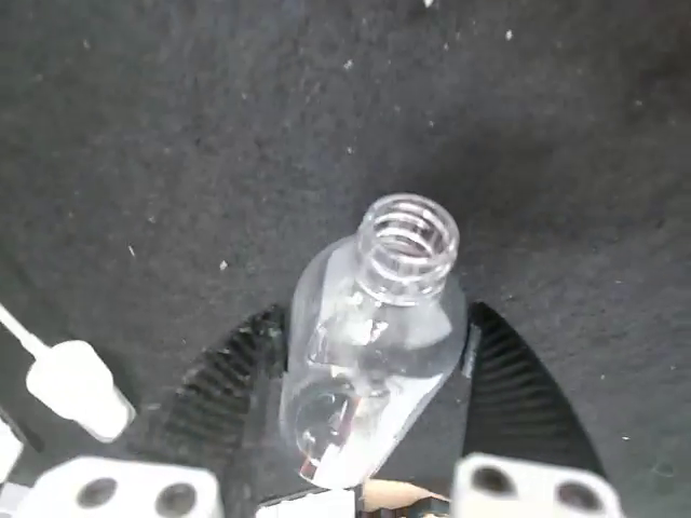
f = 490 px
- Measured from the camera, is the spot at pixel (150, 194) farther than the spot at pixel (605, 22)? Reply YES or NO.
- YES
- At what distance from the camera does the spot at pixel (544, 229) appear? Reply in plain English.
- Measured from the camera, the spot at pixel (544, 229) is 5.4 inches away.
- Between the spot at pixel (618, 166) and the spot at pixel (197, 295), what's closest to the camera? Reply in plain English.
- Of the two, the spot at pixel (618, 166) and the spot at pixel (197, 295), the one nearest the camera is the spot at pixel (618, 166).
- How far does the spot at pixel (625, 461) lie from the point of view of this shot? Reply in plain English.
- The spot at pixel (625, 461) has a depth from the camera of 8.2 inches.
